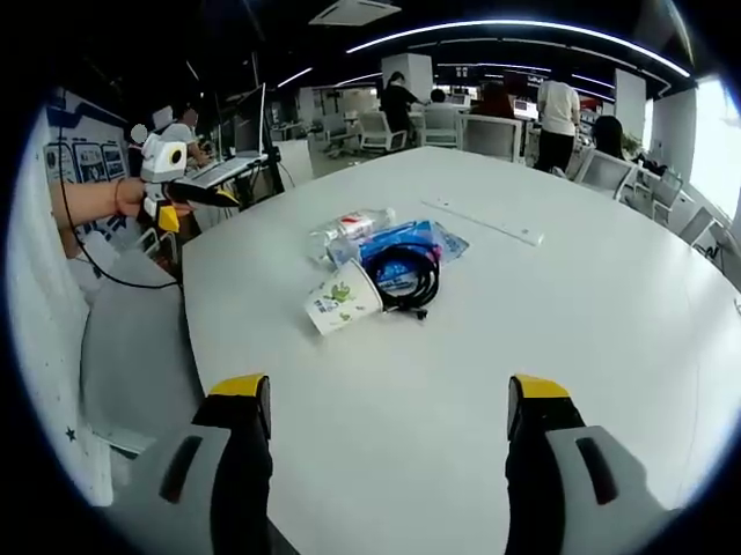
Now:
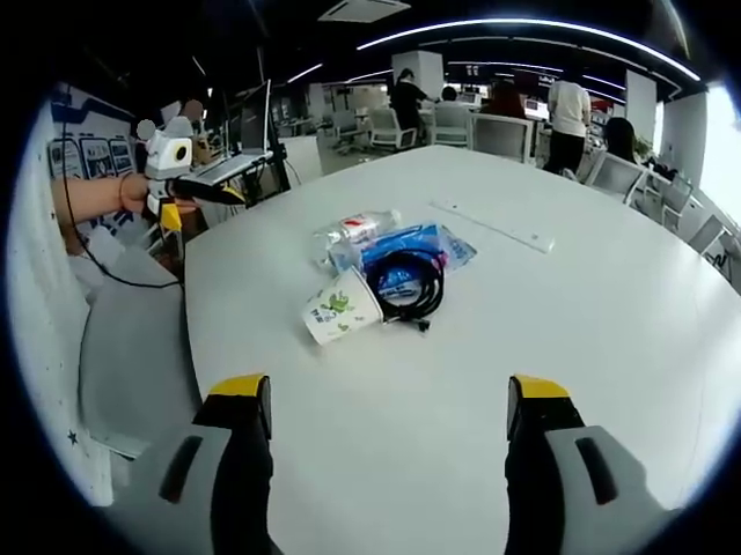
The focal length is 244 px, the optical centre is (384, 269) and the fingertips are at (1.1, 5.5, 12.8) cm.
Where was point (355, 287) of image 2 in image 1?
[355, 278]
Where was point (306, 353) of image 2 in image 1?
[307, 343]
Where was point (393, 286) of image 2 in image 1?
[390, 278]
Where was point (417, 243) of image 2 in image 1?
[412, 237]
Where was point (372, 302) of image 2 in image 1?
[372, 292]
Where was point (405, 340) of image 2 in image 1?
[404, 329]
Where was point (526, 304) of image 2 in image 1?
[519, 294]
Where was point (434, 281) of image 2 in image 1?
[430, 273]
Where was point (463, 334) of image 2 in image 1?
[459, 323]
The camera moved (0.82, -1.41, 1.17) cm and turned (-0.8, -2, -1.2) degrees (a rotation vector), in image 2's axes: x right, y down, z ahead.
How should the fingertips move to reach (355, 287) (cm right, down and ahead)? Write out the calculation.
Match in image 1: (355, 278)
Lens distortion: small
Without the rotation = (355, 278) rotated by (0.8, 2, 1.2) degrees = (363, 274)
Shift in y = 274 - 287 = -13 px
Pixels from centre = 274 - 269 = 5 px
Depth = (focal length × move down - pixels from centre × move ahead) / shift = (244 × (-1.41) - 5 × 1.17) / (-13) = (-344.04 - 5.85) / (-13) = -349.89 / (-13) = 26.9 cm
Right of the camera = (x - centre x) × depth / focal length = (355 - 384) × 26.9 / 244 = -3.2 cm
Down from the camera = (y - centre y) × depth / focal length = (287 - 269) × 26.9 / 244 = 2.0 cm
From the fingertips = (right, down, depth) - fingertips = (-3.2, 2.0, 26.9) - (1.1, 5.5, 12.8) = (-4.3, -3.5, 14.1) cm
Between the fingers? no
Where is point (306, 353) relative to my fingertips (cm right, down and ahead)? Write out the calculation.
Match in image 1: (307, 343)
Lens distortion: too large to triangulate
Depth by eye ≈ 27.8 cm
Right of the camera ≈ -9.6 cm
Down from the camera ≈ 10.4 cm
From the fingertips = (right, down, depth) - fingertips = (-9.6, 10.4, 27.8) - (1.1, 5.5, 12.8) = (-10.7, 4.9, 15.0) cm
Between the fingers? no
